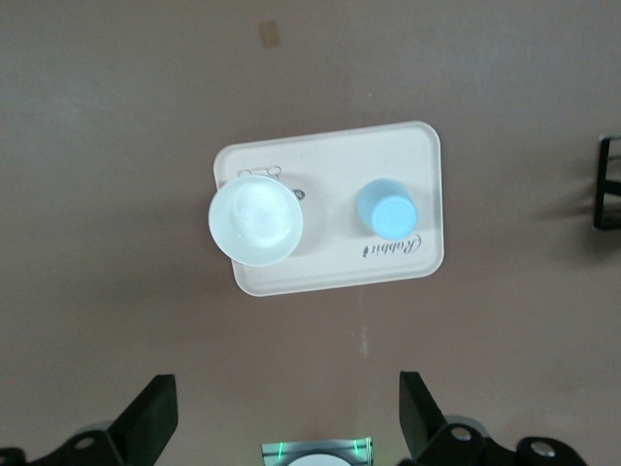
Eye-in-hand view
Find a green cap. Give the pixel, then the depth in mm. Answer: I'd need a view that shows the green cap, and this one doesn't.
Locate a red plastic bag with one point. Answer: I can't tell, because I don't see any red plastic bag.
